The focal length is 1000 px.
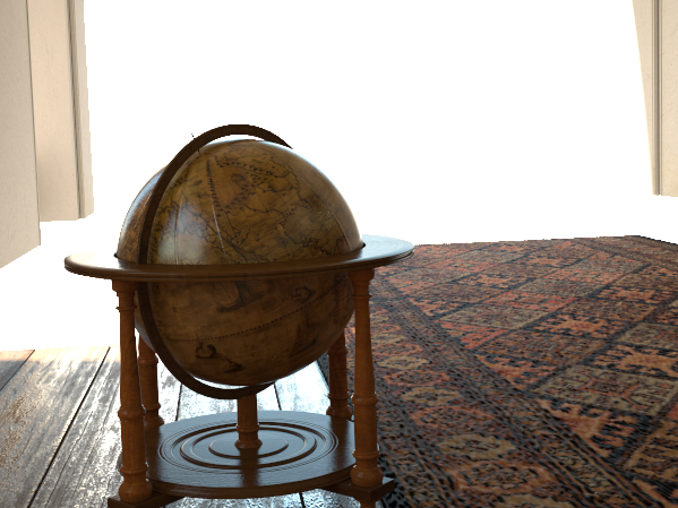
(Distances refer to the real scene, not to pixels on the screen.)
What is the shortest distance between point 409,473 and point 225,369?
3.33ft

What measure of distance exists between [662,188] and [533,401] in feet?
51.6

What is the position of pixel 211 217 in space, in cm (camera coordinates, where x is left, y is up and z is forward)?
(42, 12, 329)

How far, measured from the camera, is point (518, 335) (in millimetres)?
6722

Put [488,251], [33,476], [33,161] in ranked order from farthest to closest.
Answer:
[33,161]
[488,251]
[33,476]

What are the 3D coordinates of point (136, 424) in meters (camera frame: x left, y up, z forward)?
(0.67, -0.56, 3.31)

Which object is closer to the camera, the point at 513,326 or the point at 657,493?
the point at 657,493

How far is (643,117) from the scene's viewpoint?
2022 cm

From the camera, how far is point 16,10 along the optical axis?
12.8 metres

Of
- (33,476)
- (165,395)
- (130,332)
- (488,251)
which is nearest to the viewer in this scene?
(130,332)

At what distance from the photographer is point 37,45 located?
1775 cm

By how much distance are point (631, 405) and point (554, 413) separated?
0.41m

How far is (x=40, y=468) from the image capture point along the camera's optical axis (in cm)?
431

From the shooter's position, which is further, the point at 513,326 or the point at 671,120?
the point at 671,120

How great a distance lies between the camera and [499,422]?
472 centimetres

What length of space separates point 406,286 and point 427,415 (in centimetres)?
409

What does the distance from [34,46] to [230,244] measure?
15793 millimetres

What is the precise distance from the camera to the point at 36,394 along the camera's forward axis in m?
5.60

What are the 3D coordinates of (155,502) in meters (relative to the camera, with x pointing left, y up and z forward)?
(0.61, -0.83, 3.35)

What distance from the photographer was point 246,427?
12.3 feet

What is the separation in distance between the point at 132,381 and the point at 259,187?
0.77 m

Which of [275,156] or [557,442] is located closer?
[275,156]

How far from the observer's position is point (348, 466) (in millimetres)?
3513
